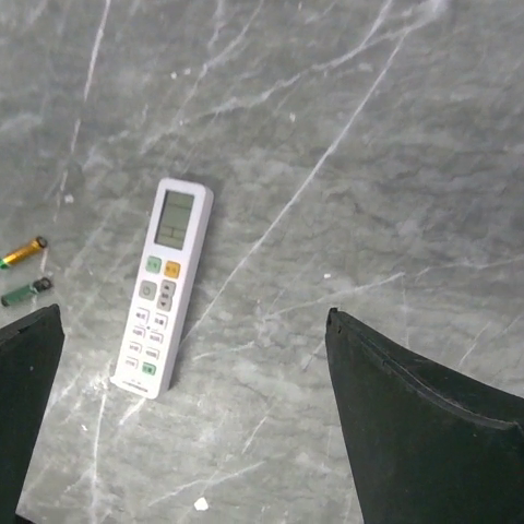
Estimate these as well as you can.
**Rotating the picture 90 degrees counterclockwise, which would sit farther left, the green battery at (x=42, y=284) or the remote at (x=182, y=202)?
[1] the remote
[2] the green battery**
[1]

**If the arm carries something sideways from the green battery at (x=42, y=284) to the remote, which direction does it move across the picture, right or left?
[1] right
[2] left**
[1]

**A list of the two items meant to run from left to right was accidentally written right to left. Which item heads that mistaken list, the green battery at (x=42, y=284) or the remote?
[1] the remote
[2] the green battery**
[1]

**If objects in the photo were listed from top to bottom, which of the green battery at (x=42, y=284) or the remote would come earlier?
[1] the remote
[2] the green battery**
[1]

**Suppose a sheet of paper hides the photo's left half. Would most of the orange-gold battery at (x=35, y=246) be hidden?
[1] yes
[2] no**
[1]

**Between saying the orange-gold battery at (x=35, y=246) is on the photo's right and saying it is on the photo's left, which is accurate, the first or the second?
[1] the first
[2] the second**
[2]

